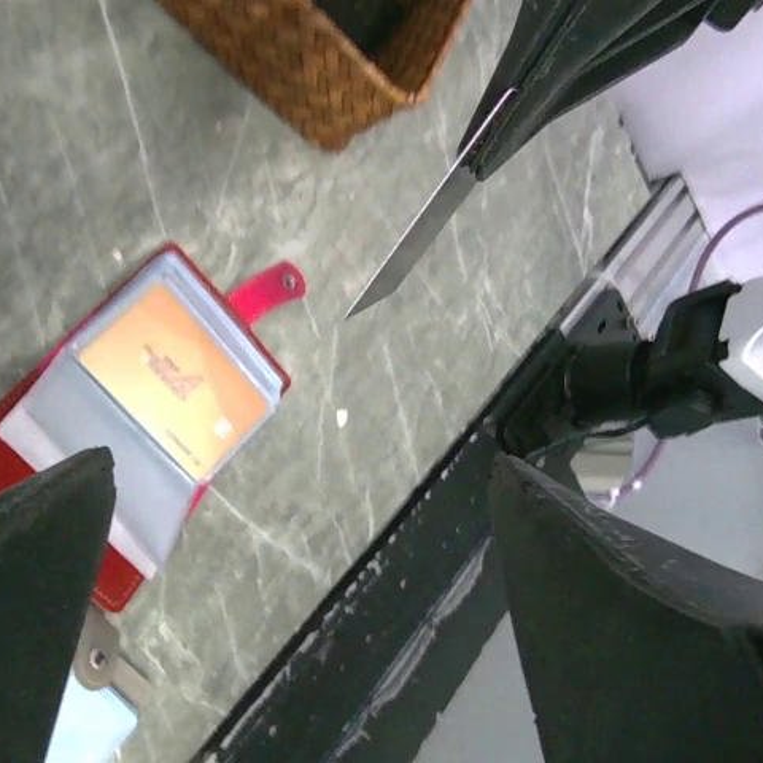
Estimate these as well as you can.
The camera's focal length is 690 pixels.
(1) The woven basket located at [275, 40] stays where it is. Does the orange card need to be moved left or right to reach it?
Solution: right
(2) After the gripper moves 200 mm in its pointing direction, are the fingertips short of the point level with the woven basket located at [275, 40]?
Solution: Yep
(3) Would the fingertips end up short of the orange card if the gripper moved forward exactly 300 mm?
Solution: Nope
